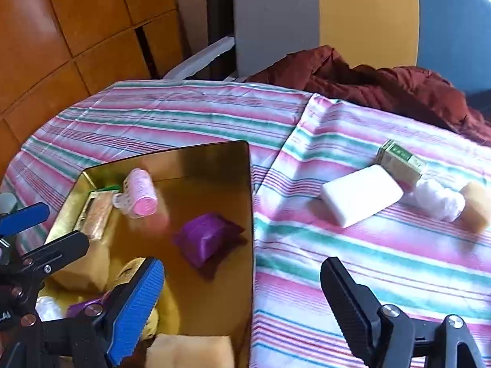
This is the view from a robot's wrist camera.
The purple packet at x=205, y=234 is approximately 1.7 inches in width.
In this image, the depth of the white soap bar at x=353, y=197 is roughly 10.4 inches.
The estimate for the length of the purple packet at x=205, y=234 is 2.4 inches.
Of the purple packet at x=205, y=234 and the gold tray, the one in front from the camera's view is the purple packet.
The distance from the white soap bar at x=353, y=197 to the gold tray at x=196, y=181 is 8.4 inches.
